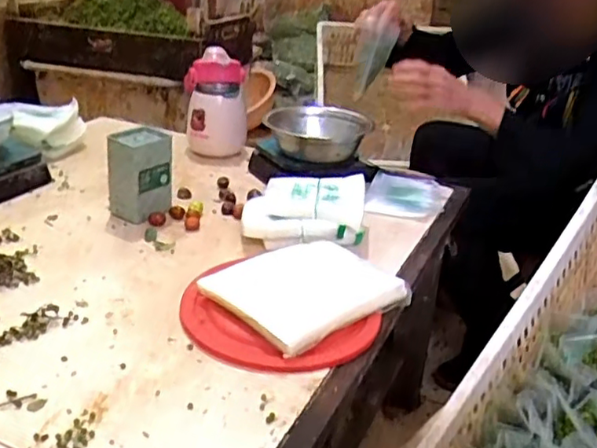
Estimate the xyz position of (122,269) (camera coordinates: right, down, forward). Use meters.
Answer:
(-0.230, 0.060, 0.810)

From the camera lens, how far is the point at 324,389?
0.620 m

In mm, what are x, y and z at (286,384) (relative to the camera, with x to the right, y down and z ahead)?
(-12, 158, 612)

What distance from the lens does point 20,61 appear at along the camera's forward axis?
210.6 centimetres

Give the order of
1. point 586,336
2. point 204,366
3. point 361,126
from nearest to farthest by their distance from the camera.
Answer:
1. point 204,366
2. point 586,336
3. point 361,126

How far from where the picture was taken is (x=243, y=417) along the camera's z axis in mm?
573

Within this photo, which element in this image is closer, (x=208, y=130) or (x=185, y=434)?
(x=185, y=434)

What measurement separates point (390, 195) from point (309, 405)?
0.548 m

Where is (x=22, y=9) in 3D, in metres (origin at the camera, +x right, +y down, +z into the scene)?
(-0.988, -0.768, 2.224)

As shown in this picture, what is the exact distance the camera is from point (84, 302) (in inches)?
28.68

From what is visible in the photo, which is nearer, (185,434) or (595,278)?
(185,434)

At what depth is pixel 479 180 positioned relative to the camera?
117.5 centimetres

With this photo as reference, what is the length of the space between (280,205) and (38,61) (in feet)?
5.004

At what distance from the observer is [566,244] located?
2.656 ft

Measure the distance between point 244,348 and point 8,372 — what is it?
230 mm

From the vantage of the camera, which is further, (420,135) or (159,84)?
(159,84)

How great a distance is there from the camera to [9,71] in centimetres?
212.1

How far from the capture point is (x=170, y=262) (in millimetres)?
829

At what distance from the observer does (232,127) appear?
1.237 m

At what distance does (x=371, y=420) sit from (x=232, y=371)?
0.617m

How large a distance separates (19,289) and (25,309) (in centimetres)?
6.3

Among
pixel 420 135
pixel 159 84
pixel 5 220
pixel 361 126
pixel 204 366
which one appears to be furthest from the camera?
pixel 159 84

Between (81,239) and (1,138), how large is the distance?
0.283 meters
